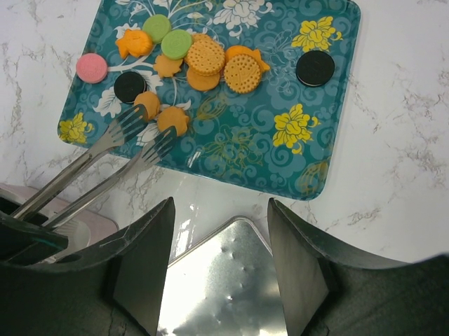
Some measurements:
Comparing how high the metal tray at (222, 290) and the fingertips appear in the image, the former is lower.
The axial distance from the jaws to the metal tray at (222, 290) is 0.8 in.
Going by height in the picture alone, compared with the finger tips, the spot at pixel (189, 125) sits higher.
